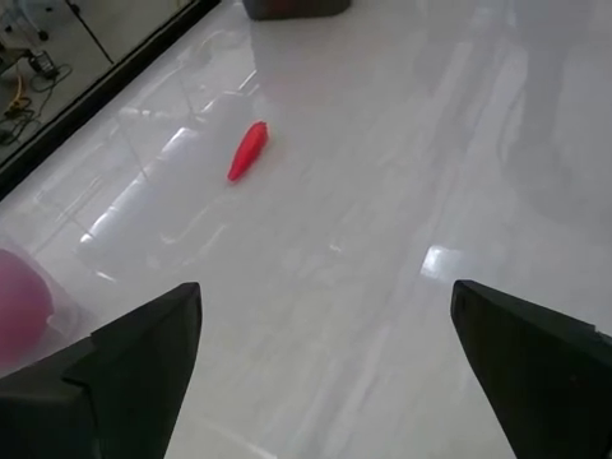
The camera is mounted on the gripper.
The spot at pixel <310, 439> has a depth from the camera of 19.7 centimetres.
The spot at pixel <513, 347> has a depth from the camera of 8.2 centimetres.
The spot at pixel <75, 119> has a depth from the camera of 42.3 centimetres.
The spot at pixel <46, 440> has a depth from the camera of 4.9 centimetres.
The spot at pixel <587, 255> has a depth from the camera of 22.9 centimetres.
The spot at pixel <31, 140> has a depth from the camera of 40.0 centimetres.
